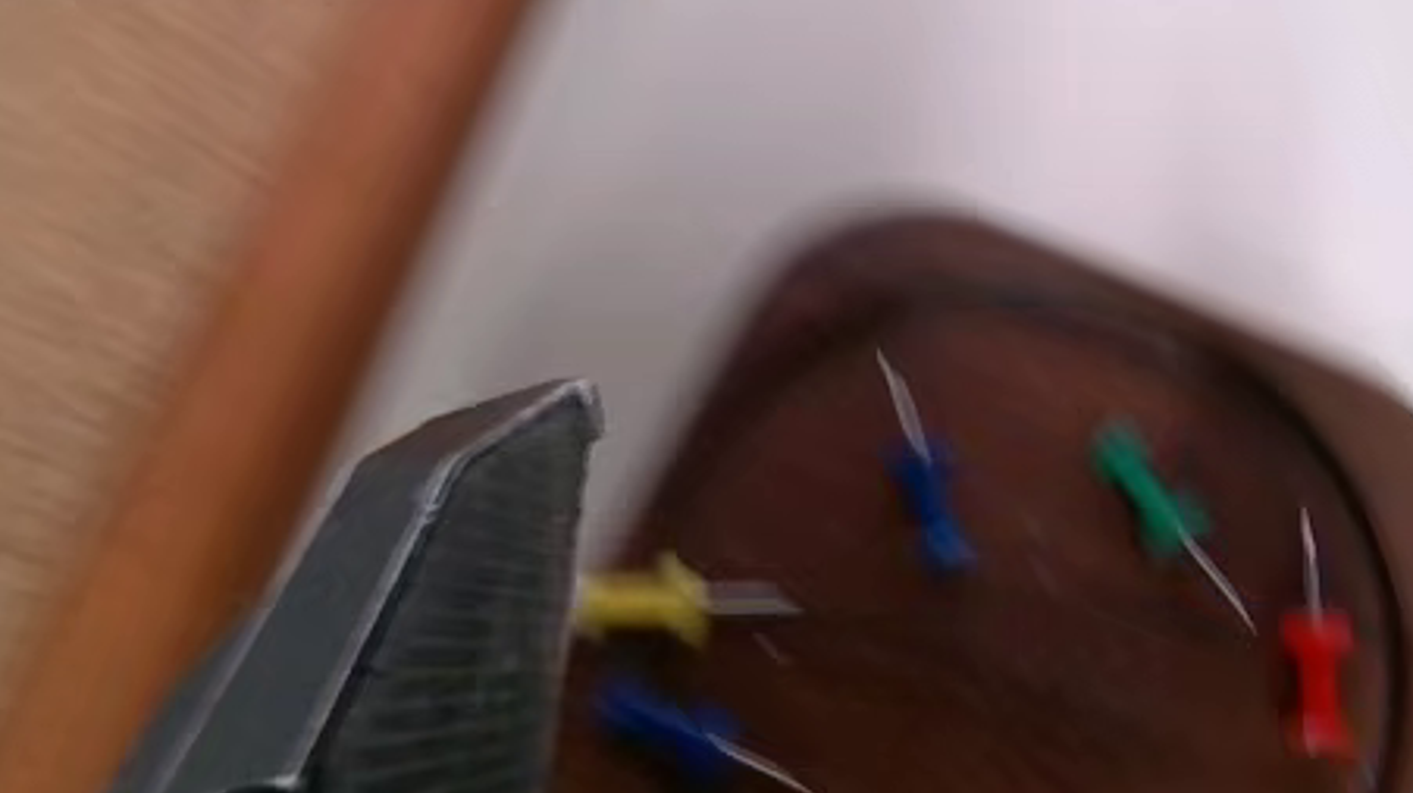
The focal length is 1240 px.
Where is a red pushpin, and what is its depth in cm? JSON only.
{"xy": [1320, 640], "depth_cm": 14.4}
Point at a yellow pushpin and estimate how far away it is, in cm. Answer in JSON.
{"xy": [665, 600], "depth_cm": 14.5}
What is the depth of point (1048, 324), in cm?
16.0
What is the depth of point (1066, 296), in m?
0.16
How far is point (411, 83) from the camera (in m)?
0.17
